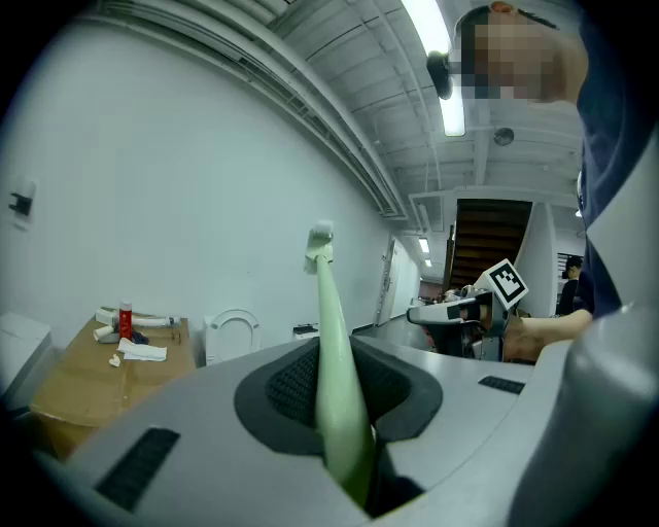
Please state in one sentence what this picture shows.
The picture shows a wide-angle indoor view with a pale green, rod-like object rising in the foreground, a person at the right, and a cardboard box holding several items at the left.
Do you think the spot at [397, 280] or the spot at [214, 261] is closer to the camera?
the spot at [214, 261]
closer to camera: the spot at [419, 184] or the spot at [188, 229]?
the spot at [188, 229]
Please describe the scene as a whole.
A fisheye view shows a white-walled room with bright ceiling lights, exposed pipes and a dark staircase in the background. A light green, elongated object stands up from a dark-rimmed opening in a grey surface in the foreground. A person in dark blue clothing is at the right near a device bearing a black-and-white square marker, while a cardboard box with assorted items and a white toilet seat are at the left.
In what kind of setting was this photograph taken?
It was taken indoors, in a room with white walls and exposed pipes along the ceiling.
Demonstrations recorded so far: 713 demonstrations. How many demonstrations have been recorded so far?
A total of 713 demonstrations have been recorded so far.
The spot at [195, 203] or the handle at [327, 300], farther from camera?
the spot at [195, 203]
